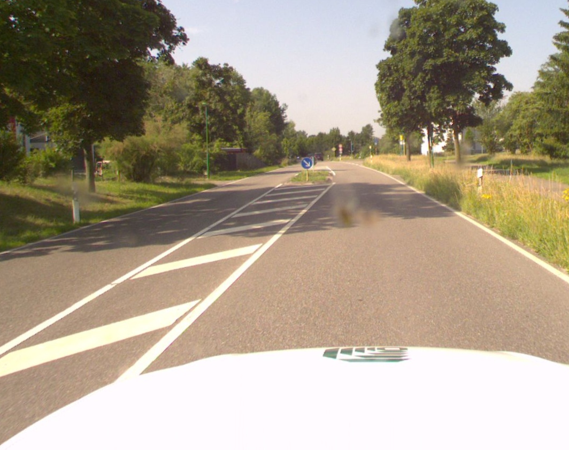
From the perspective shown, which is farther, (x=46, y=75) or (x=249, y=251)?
(x=46, y=75)

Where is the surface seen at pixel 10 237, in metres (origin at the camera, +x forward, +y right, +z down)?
(12.57, -5.85, 0.19)

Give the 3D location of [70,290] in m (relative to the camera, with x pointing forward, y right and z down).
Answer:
(6.86, -2.49, 0.73)

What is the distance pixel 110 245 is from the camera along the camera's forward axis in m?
10.3

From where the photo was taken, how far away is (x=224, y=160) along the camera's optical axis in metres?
38.7

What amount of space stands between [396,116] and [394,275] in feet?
89.2

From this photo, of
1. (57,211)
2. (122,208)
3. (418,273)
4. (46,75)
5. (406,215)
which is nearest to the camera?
(418,273)

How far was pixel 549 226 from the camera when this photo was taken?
7554 mm

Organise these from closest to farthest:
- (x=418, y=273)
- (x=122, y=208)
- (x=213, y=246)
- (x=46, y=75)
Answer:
1. (x=418, y=273)
2. (x=213, y=246)
3. (x=46, y=75)
4. (x=122, y=208)

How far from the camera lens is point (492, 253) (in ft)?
25.2

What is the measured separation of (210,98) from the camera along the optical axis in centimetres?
4049

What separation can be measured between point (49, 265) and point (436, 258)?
19.6ft

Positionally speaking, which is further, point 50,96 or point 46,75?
point 50,96

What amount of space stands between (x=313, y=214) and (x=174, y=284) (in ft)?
23.5

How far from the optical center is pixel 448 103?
23.8 meters

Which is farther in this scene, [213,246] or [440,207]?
[440,207]

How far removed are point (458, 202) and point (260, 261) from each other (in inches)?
291

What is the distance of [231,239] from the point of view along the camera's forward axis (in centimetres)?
998

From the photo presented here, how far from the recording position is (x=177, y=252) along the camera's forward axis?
29.3 ft

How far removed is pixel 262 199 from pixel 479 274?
1235 centimetres

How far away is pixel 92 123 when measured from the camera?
1969 centimetres

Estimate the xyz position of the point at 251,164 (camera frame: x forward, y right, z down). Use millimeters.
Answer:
(52882, -2976, -6151)

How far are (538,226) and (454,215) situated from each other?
4.63 meters
